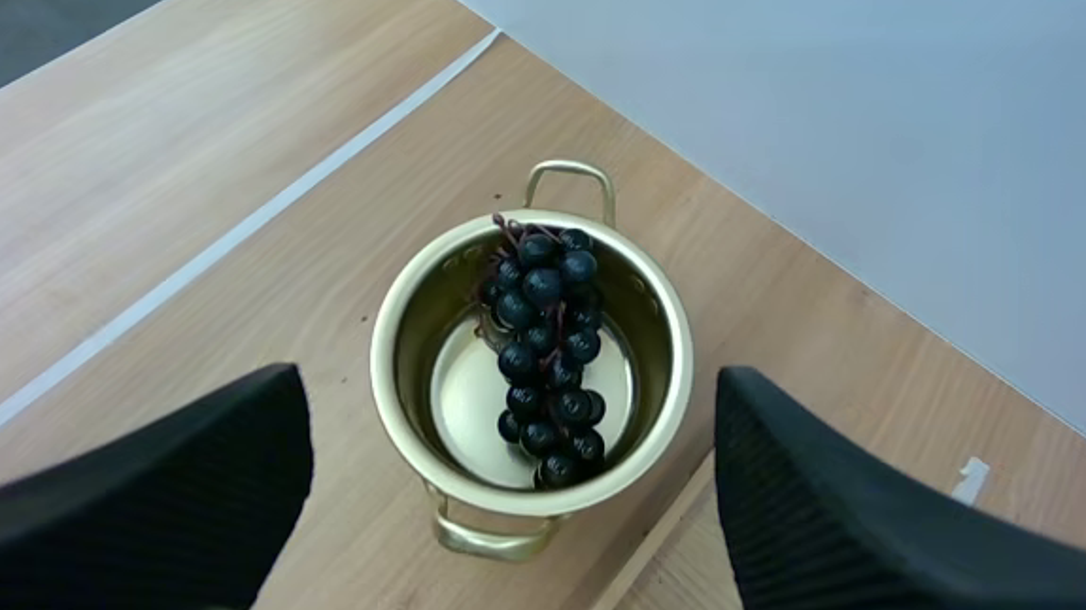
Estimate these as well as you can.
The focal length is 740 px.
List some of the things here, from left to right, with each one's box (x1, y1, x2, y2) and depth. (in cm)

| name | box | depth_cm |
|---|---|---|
| gold metal pot | [370, 161, 693, 561] | 43.1 |
| black grape bunch | [478, 215, 606, 489] | 38.8 |

